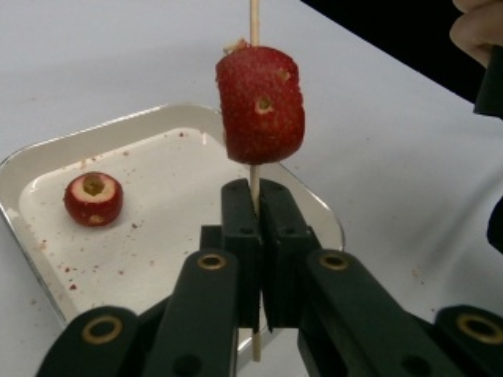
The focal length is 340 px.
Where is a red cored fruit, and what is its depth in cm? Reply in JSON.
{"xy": [93, 192], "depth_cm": 17.8}
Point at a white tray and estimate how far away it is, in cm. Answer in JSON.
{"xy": [112, 264], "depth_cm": 16.8}
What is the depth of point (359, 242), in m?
0.216
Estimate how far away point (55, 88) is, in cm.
25.5
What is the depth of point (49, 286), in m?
0.147
